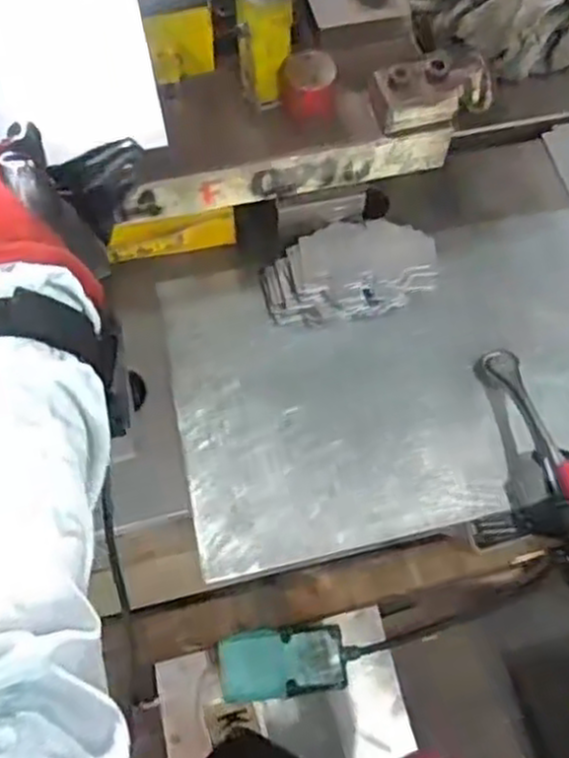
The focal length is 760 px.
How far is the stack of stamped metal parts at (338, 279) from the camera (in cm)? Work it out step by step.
Endpoints: (260, 284), (438, 260)
Physical span ~ 15.5 cm
Apparent span = sqrt((438 - 260)**2 + (284 - 260)**2) = 180 px
Depth = focal length * physical span / apparent span = 760 * 15.5 / 180 = 65.4 cm
